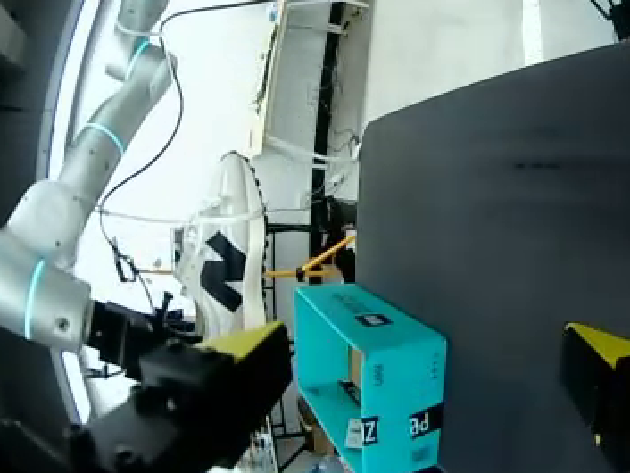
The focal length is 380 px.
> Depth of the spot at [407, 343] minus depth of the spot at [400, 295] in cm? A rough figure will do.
-17
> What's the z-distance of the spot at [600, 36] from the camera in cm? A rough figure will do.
86
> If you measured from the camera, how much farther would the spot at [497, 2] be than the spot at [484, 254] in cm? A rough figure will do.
86
